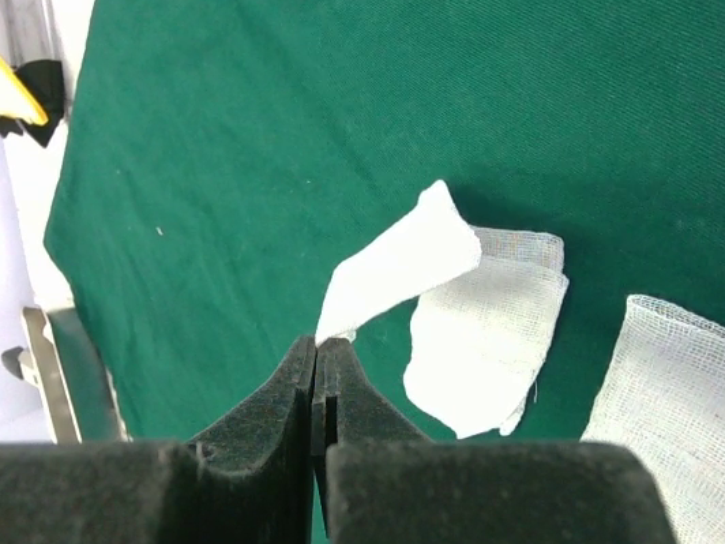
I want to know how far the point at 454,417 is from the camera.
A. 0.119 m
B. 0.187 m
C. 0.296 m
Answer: B
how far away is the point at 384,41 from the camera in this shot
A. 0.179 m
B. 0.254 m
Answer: A
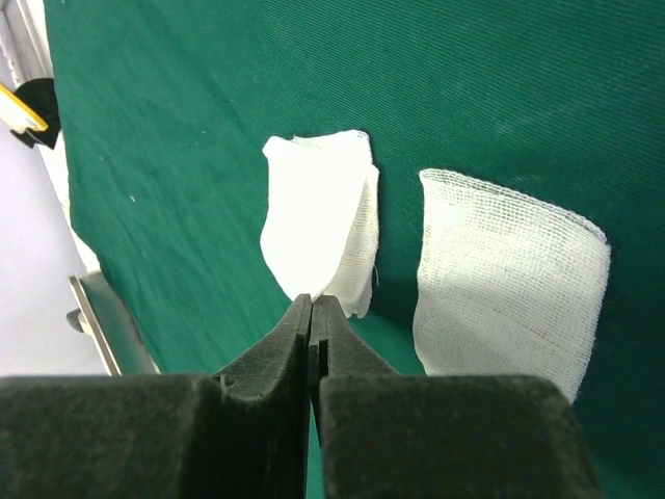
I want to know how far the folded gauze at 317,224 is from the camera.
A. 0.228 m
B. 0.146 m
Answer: B
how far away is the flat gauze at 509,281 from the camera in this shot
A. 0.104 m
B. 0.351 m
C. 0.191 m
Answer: A
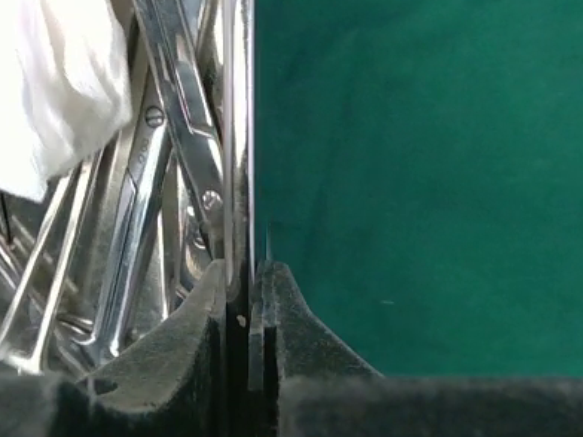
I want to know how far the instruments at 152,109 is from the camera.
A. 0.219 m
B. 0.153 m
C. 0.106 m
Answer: B
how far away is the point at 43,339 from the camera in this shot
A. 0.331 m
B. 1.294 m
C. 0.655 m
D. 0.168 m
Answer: D
